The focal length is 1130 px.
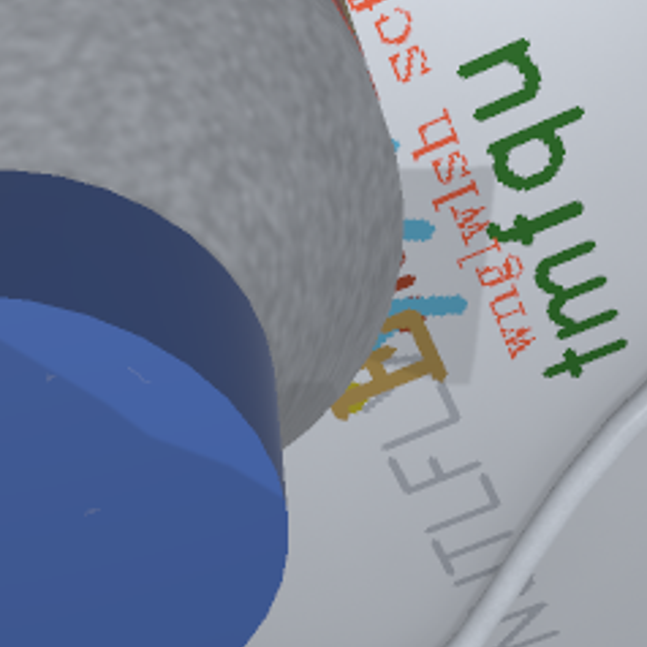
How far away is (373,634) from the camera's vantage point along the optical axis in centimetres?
21.6

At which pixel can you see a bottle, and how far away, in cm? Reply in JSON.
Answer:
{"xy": [31, 254], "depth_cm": 5.4}

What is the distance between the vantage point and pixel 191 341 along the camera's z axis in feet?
0.180

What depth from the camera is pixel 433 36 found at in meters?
0.155

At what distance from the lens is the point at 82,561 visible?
5.9 centimetres

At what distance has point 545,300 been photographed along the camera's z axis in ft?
0.586

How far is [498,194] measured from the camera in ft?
0.552
